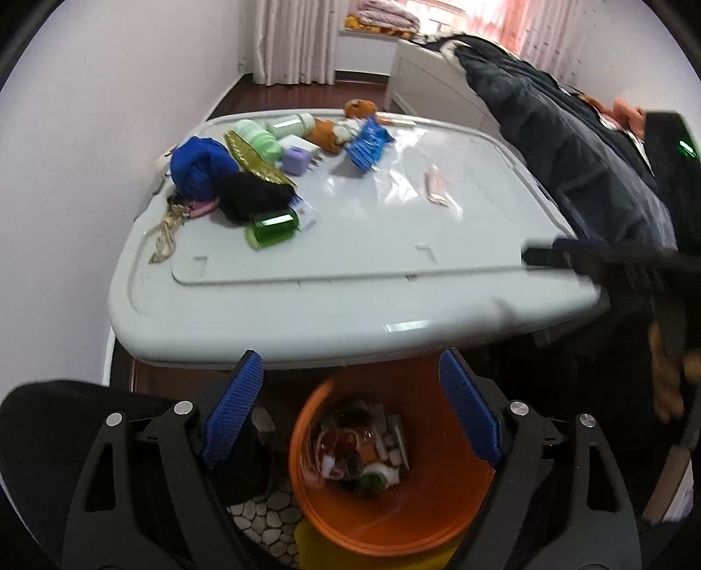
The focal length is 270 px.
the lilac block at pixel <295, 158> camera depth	11.7 inches
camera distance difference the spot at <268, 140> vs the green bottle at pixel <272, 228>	2.2 inches
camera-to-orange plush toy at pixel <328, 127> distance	13.1 inches
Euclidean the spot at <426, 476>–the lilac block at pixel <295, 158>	20.9 inches
